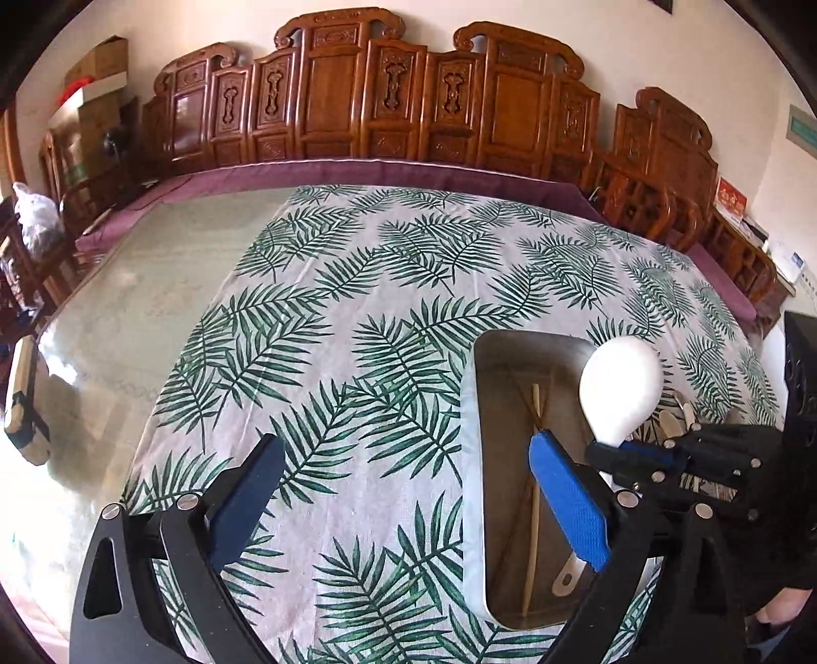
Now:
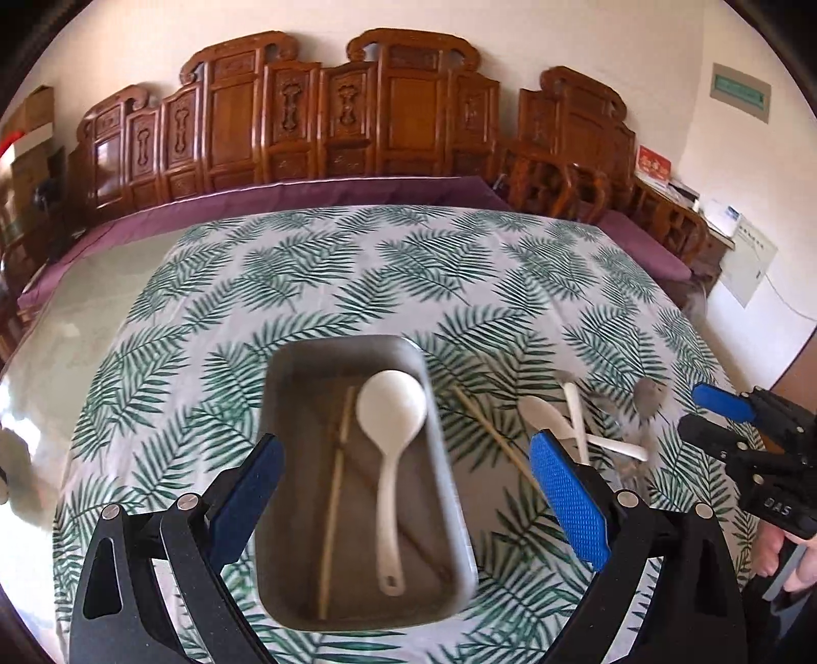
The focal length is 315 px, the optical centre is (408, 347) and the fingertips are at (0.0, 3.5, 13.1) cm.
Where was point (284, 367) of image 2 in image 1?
[487, 355]
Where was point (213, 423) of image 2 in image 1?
[376, 404]
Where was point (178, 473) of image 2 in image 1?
[329, 460]
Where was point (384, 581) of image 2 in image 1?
[562, 579]
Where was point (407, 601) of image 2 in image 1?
[572, 599]
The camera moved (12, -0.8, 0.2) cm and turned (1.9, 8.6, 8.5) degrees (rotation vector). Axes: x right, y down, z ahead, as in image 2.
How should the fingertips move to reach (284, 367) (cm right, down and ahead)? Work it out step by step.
Same point in image 1: (487, 355)
Lens distortion: small
Corrected for the turn = (487, 355) rotated by (-1.9, -8.6, -8.5) degrees = (439, 357)
Shift in x = 439 − 284 = 155 px
Pixels from centre = 439 − 408 = 31 px
Depth = (focal length × move right − pixels from centre × move ahead) ÷ shift = (315 × 12 − 31 × 0.2) ÷ 155 = (3780 − 6.2) ÷ 155 = 3773.8 ÷ 155 = 24.3 cm
Right of the camera ≈ -10.1 cm
Down from the camera ≈ 1.6 cm
Offset = (right, down, depth) − fingertips = (-10.1, 1.6, 24.3) − (0.0, 3.5, 13.1) = (-10.1, -1.9, 11.2) cm
If I closed now, would that point be between the fingertips? no
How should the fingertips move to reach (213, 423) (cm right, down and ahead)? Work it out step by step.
Same point in image 1: (376, 404)
Lens distortion: too large to triangulate
Depth by eye ≈ 23.8 cm
Right of the camera ≈ -17.5 cm
Down from the camera ≈ 6.8 cm
Offset = (right, down, depth) − fingertips = (-17.5, 6.8, 23.8) − (0.0, 3.5, 13.1) = (-17.5, 3.3, 10.7) cm
If I closed now, would that point be between the fingertips? no
